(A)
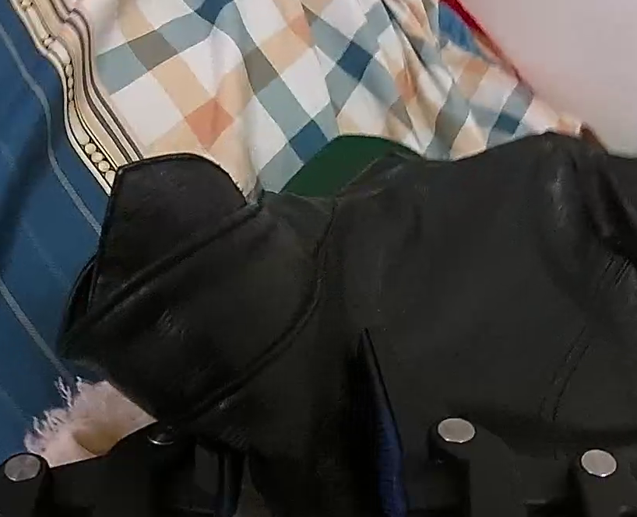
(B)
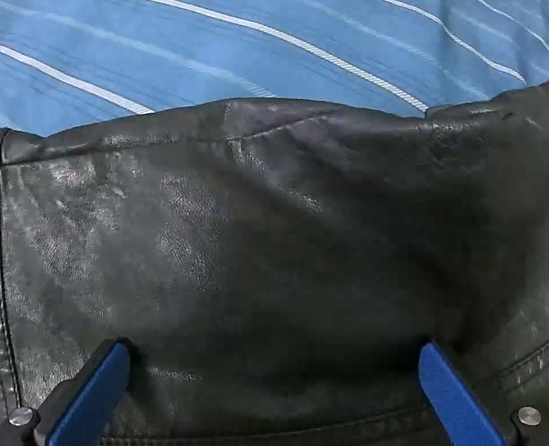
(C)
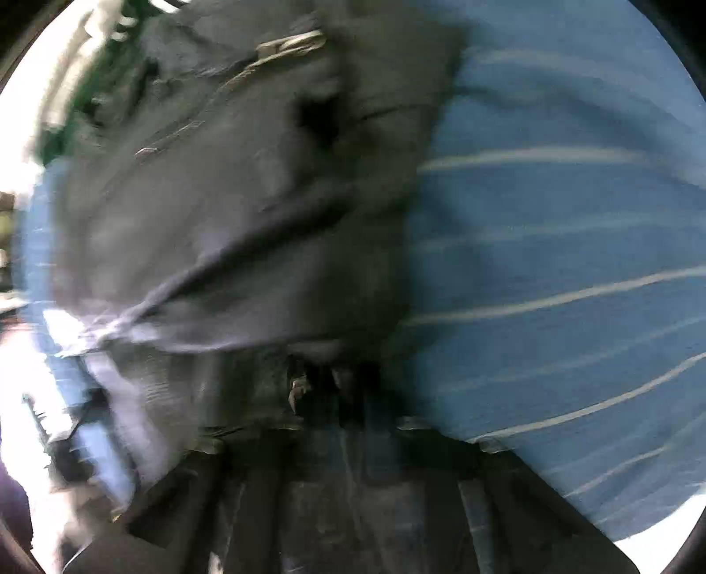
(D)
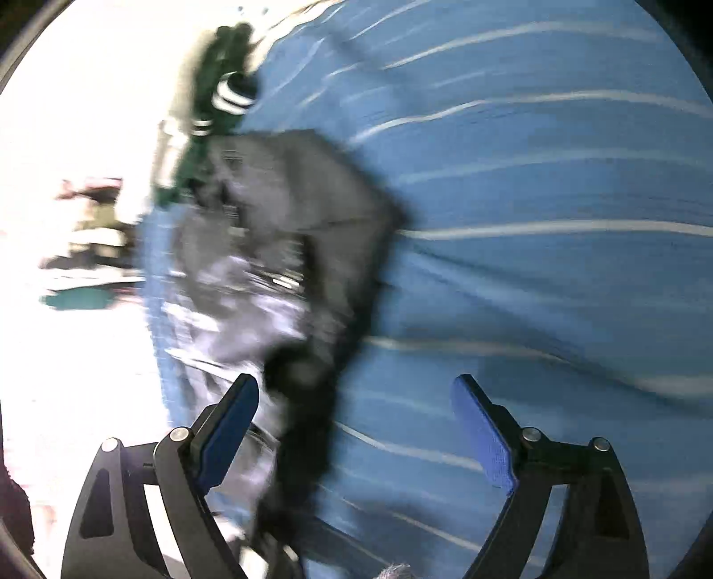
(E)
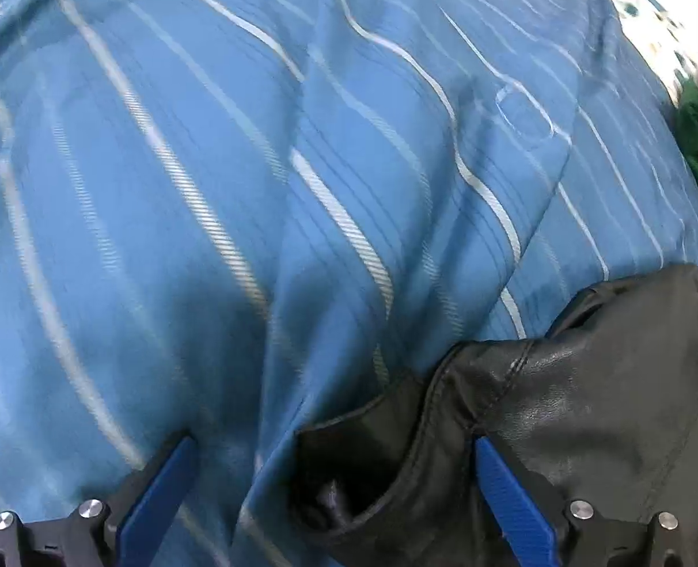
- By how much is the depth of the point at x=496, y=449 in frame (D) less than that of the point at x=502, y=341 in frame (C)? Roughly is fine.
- 0.06 metres
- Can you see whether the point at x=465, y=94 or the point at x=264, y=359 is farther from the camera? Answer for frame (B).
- The point at x=465, y=94
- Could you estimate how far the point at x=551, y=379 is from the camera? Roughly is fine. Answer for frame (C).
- Approximately 0.12 metres
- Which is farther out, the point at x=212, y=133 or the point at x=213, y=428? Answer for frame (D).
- The point at x=212, y=133
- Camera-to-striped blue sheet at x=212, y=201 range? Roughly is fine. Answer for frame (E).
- Approximately 0.10 metres
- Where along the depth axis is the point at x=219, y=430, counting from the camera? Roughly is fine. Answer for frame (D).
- Approximately 0.08 metres
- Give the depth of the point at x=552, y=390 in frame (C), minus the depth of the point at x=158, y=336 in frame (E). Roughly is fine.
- 0.03 metres
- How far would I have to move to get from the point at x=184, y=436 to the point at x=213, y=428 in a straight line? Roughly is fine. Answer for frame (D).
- Approximately 0.01 metres
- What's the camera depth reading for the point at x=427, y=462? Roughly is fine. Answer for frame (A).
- Approximately 0.07 metres
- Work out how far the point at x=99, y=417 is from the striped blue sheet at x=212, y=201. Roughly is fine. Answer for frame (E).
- Approximately 0.08 metres
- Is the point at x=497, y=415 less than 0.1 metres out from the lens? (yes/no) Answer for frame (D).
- Yes
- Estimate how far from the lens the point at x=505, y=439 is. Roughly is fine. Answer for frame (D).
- Approximately 0.06 metres
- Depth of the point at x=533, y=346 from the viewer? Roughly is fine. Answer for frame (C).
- Approximately 0.12 metres
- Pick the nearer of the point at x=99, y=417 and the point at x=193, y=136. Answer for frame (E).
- The point at x=99, y=417
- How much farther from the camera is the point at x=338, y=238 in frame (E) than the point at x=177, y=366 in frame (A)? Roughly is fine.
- 0.03 metres
